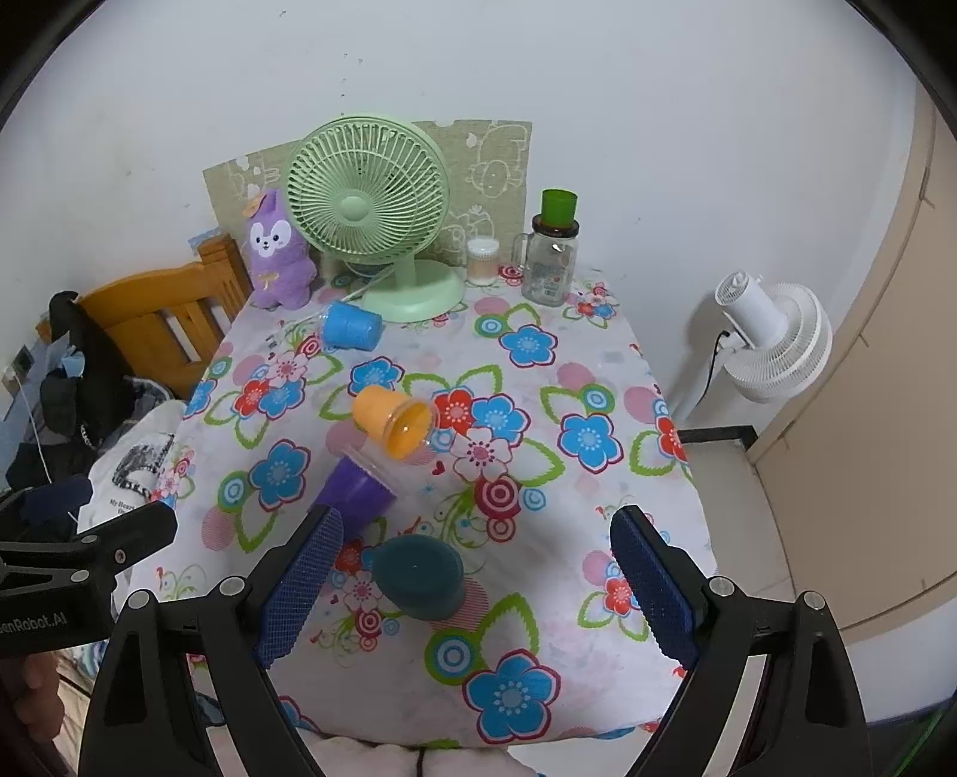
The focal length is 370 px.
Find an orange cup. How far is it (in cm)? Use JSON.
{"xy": [396, 419], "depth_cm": 38.2}
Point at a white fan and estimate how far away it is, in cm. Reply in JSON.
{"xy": [776, 352], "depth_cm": 55.2}
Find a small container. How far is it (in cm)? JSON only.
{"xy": [479, 249], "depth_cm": 57.9}
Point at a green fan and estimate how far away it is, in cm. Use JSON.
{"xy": [366, 181], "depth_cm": 34.7}
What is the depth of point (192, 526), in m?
0.341
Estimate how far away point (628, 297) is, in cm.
74.4
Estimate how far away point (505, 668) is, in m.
0.271
